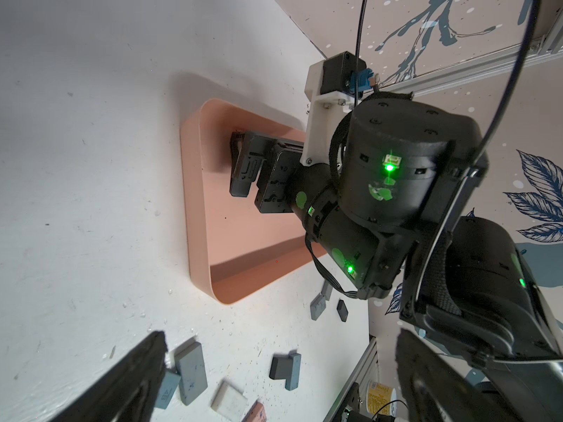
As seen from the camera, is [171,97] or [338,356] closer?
[171,97]

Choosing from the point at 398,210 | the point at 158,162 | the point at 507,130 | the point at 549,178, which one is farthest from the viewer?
the point at 507,130

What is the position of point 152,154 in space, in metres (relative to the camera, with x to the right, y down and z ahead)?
(-0.117, -0.048, 0.212)

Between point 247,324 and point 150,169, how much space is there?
210 mm

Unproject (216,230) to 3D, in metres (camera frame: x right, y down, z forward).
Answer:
(-0.073, 0.020, 0.267)

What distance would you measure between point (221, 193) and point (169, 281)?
0.337 ft

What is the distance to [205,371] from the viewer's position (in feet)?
0.79

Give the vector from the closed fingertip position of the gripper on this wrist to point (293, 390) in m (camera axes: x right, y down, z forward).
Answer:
(0.020, 0.223, 0.293)

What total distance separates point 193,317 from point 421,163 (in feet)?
0.78

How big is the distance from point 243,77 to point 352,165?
9.50 inches

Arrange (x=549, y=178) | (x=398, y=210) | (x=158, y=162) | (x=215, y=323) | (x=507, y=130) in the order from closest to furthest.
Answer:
1. (x=398, y=210)
2. (x=158, y=162)
3. (x=215, y=323)
4. (x=549, y=178)
5. (x=507, y=130)

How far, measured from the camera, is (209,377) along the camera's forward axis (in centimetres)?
25.8

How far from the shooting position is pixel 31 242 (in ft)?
0.49

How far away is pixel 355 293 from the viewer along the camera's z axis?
0.703 ft

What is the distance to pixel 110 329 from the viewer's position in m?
0.18

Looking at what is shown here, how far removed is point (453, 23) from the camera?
49.4cm

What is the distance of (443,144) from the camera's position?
0.12 metres

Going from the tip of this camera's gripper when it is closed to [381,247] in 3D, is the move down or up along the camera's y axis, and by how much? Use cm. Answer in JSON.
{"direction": "up", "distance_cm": 2.6}

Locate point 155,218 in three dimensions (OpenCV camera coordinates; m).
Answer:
(-0.114, 0.007, 0.213)

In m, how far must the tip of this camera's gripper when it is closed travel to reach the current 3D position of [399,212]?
0.09

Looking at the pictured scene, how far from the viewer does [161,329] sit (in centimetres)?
21.6

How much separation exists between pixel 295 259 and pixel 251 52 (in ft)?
0.94

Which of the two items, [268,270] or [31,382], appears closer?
[31,382]

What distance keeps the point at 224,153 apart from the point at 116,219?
0.13 metres

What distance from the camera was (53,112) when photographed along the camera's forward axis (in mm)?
158

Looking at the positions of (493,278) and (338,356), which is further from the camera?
(338,356)

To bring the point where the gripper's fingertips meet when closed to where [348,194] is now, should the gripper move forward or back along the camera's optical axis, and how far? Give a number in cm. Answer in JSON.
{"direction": "forward", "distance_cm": 5.2}
